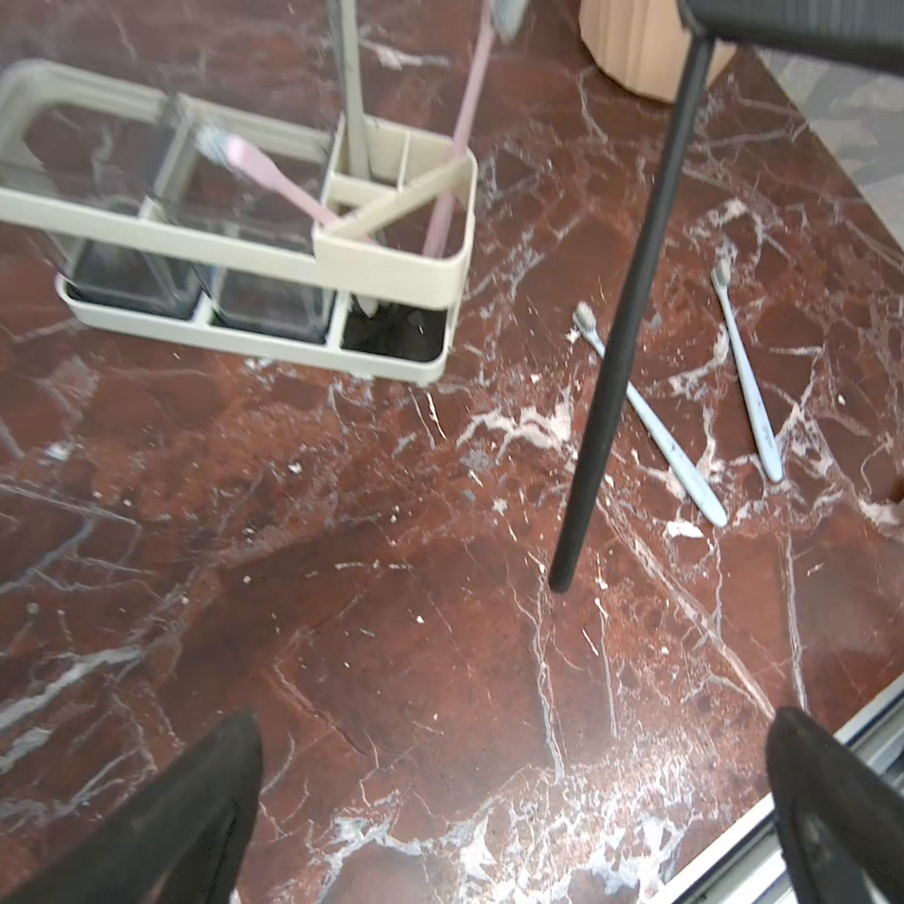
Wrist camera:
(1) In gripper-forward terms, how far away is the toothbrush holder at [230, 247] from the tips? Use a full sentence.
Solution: In the pointing direction, the distance still to close between the jaws and the toothbrush holder at [230, 247] is 19.5cm.
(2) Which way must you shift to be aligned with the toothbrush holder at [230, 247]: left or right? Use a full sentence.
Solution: The side of the gripper that the toothbrush holder at [230, 247] is on is the left.
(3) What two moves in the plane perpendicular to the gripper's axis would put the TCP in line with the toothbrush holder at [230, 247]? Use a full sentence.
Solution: Aligning the claw with the toothbrush holder at [230, 247] in the tool frame takes 13.5cm to the left and 5.9cm up.
